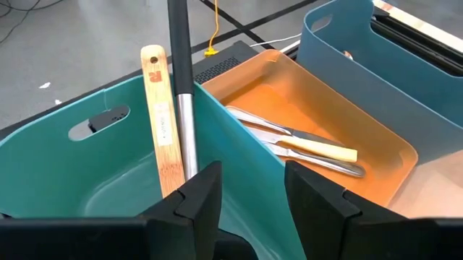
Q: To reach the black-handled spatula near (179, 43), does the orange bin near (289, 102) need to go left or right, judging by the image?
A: left
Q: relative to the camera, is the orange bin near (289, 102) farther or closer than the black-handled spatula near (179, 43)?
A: farther
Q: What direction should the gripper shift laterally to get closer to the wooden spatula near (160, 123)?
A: left
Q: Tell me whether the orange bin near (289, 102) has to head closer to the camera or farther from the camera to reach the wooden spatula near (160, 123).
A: closer
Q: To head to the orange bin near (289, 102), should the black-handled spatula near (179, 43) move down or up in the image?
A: down
